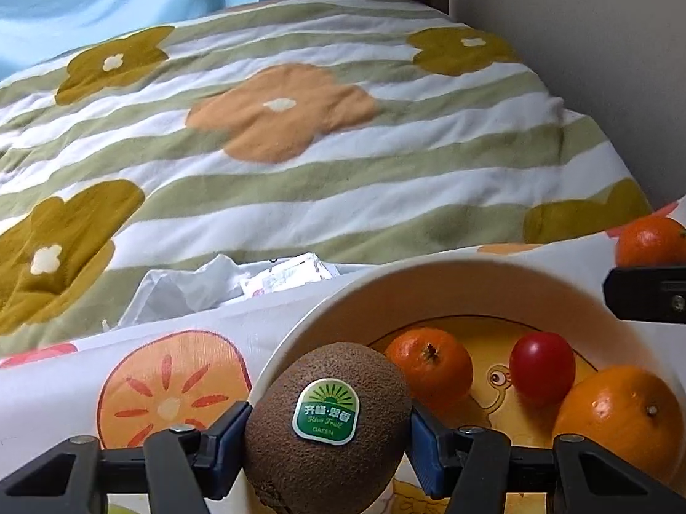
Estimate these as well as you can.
- In 'the kiwi is ___ the camera than the red tomato at pixel <542, 359>', which phrase, closer to or farther from, would make the sentence wrong?
- farther from
- When the kiwi and the larger orange at pixel <624, 409> are slid together sideways, which edge of the larger orange at pixel <624, 409> makes contact, right or left?
- left
- Which side edge of the image is the red tomato at pixel <542, 359> not nearer to than the kiwi, left or right?
- left
- In a camera coordinate system whose z axis points into the scene, would the red tomato at pixel <542, 359> sit at a higher z than the kiwi?
- yes
- Of the two upright gridlines in a rule-of-thirds overlay, which one, right or left, is more distant from the bowl at pixel <488, 300>?
- left
- In top-left-origin pixel coordinates, would checking whether the y of the kiwi exceeds the y of the red tomato at pixel <542, 359> return true?
- yes
